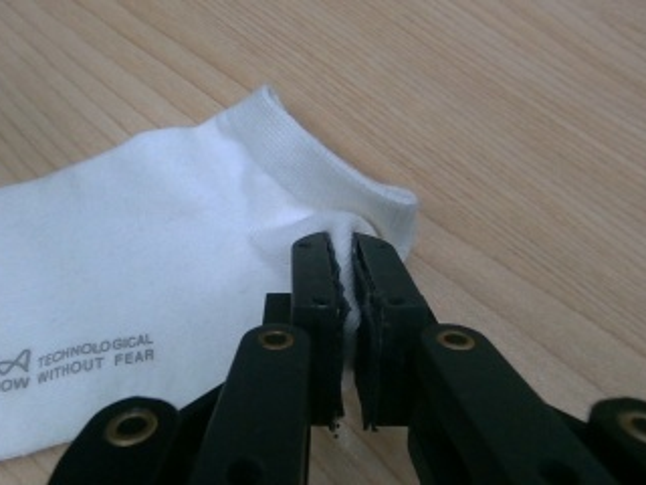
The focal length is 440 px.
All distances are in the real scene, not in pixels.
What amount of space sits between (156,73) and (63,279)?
3.55 inches

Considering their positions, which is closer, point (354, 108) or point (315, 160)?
point (315, 160)

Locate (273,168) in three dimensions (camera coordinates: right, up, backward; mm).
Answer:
(-12, 17, -101)

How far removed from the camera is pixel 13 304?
0.093 meters

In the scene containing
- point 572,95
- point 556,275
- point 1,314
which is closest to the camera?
point 1,314

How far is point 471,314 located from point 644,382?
0.132ft

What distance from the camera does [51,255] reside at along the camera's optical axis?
10.0 cm

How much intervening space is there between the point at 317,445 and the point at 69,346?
57 mm

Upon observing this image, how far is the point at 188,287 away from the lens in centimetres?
9.3

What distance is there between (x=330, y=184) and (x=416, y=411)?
48 millimetres

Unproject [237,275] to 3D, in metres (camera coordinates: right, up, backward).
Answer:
(-0.019, -0.007, -0.093)

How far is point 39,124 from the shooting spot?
0.147m

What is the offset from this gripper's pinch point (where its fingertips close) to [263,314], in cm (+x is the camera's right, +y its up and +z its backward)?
(-1.6, -0.8, 2.3)

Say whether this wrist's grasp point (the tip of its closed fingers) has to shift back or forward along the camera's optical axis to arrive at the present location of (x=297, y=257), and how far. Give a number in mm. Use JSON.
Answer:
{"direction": "back", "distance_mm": 24}

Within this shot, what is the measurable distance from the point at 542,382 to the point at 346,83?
0.105 metres

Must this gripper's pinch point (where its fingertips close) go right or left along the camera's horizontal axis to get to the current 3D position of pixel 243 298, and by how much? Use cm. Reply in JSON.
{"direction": "left", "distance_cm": 2.0}

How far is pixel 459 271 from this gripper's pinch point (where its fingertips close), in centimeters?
3.3

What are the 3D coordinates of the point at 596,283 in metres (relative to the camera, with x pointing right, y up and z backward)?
(0.069, -0.011, -0.114)

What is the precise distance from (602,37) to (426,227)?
0.096 metres

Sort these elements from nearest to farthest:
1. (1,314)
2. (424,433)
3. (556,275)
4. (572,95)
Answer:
(424,433)
(1,314)
(556,275)
(572,95)

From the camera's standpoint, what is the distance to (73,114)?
0.148 meters

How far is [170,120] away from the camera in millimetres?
144

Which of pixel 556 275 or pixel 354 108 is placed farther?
pixel 354 108

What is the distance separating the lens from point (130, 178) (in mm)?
108

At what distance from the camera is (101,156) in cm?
11.4

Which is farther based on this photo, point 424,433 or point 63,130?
point 63,130

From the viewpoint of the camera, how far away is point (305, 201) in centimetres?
9.8
